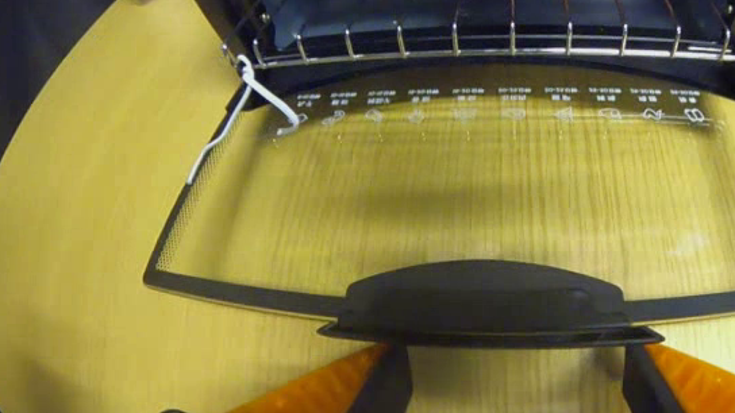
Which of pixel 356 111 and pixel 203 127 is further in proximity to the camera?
pixel 203 127

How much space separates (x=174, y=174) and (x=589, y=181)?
9.27 inches

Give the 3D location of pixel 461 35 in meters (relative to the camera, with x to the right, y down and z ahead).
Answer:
(0.041, -0.093, 0.193)

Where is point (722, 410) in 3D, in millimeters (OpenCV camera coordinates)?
(78, 61, 70)

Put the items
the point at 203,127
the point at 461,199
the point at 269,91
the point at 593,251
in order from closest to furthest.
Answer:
the point at 593,251 < the point at 461,199 < the point at 269,91 < the point at 203,127

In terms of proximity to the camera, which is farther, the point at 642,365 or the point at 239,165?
the point at 239,165

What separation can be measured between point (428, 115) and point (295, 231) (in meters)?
0.091

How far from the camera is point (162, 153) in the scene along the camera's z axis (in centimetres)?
27.6

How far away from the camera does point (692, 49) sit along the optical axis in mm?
147

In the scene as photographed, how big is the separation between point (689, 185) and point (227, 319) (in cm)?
22.0

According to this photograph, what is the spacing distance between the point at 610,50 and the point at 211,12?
20.5 cm

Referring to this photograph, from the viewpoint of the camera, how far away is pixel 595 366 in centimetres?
13.6

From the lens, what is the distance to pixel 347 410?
0.356ft

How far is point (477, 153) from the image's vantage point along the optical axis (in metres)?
0.196

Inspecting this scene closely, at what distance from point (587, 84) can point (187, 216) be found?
0.229 meters

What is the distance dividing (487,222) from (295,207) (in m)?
0.093

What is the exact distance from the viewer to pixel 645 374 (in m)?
0.102

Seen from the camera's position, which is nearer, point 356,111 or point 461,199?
point 461,199

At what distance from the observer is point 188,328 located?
20.6cm

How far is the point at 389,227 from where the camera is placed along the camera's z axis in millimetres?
191

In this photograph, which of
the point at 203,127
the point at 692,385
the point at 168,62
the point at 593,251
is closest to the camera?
the point at 692,385

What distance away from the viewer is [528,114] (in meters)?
0.195

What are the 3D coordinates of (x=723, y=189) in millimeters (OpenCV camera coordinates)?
(148, -6, 142)
